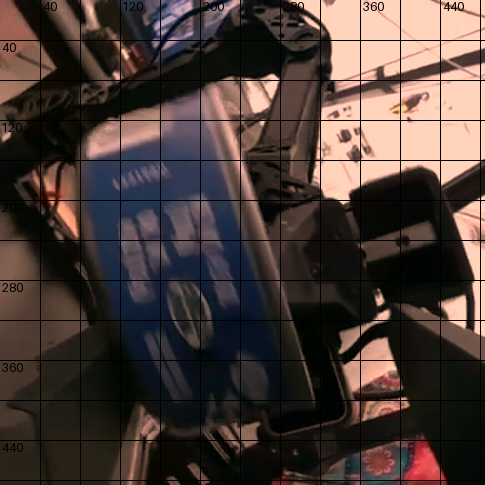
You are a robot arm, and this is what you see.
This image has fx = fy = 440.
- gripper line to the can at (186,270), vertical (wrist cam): Up by 1 inch.
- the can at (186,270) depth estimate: 3 inches.
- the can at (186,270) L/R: Left.
